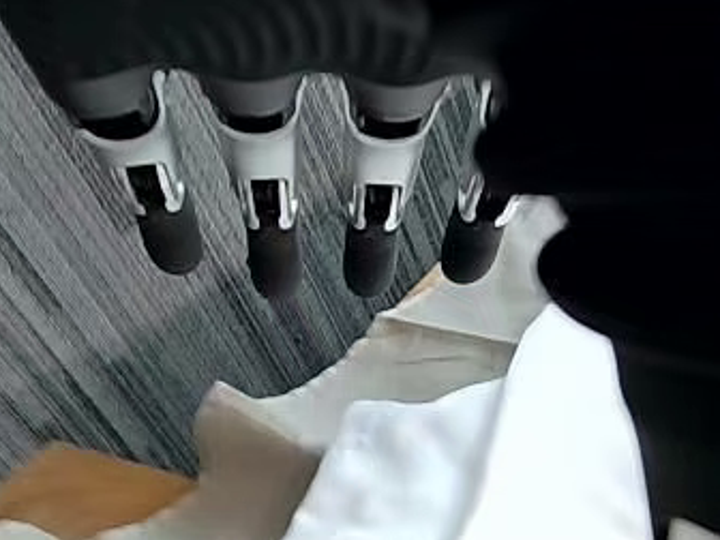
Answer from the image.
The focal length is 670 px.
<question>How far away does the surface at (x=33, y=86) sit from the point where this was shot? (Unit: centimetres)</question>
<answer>62 cm.</answer>
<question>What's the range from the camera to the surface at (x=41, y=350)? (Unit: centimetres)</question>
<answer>61 cm.</answer>
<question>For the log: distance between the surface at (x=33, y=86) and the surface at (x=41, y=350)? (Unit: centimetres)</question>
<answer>23 cm.</answer>
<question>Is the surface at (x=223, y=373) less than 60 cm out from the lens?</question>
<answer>No.</answer>
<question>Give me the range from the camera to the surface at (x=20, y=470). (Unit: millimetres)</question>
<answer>578 mm.</answer>
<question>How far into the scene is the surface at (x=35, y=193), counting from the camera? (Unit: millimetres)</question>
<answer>618 mm.</answer>
